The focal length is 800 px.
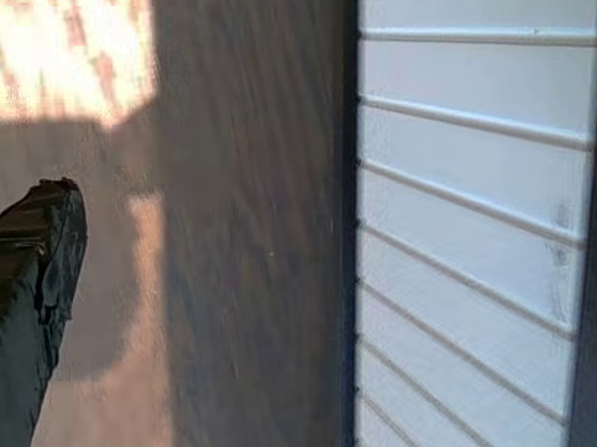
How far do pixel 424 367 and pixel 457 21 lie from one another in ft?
0.323

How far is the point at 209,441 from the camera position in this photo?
1.350 feet

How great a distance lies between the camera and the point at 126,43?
1.164 ft

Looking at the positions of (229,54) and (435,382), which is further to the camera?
(229,54)

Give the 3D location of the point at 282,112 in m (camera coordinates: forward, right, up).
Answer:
(0.385, -0.008, 0.053)

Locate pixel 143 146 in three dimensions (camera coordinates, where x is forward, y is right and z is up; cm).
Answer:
(36.7, -7.1, 3.5)

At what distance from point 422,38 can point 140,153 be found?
0.184 metres

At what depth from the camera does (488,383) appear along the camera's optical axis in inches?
7.75

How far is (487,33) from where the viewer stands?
18.6 cm

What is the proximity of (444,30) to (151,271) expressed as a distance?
218 millimetres

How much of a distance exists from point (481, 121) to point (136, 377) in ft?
0.836

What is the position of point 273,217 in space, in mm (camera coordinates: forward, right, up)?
(395, -12, 3)

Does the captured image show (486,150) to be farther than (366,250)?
No

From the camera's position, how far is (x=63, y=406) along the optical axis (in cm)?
38.2

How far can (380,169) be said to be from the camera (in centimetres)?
25.5

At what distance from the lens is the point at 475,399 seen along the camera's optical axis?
8.06 inches

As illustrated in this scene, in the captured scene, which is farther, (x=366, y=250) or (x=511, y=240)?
(x=366, y=250)

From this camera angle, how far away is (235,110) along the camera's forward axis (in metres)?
0.378

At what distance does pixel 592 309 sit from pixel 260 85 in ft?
0.873

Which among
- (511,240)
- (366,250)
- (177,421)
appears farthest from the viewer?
(177,421)

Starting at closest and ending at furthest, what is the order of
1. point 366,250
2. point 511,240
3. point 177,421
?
1. point 511,240
2. point 366,250
3. point 177,421

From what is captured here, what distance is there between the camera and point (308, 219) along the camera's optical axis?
15.82 inches

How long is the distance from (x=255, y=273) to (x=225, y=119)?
78mm
